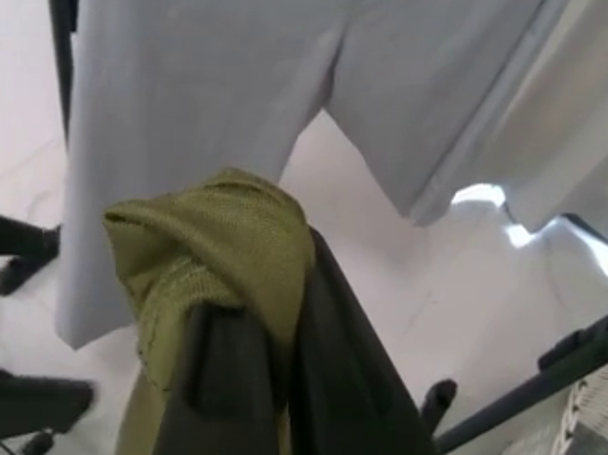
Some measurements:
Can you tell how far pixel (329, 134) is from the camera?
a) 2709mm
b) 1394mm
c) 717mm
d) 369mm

b

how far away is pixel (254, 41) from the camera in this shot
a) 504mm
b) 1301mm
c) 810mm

a

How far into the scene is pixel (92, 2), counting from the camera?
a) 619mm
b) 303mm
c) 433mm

c

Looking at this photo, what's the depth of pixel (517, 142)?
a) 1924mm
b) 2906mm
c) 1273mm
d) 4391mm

c

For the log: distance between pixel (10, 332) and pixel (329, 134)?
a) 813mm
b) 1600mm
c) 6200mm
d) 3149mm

a

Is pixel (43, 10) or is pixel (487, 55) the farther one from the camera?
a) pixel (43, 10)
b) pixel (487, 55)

a

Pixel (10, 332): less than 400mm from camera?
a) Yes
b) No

b

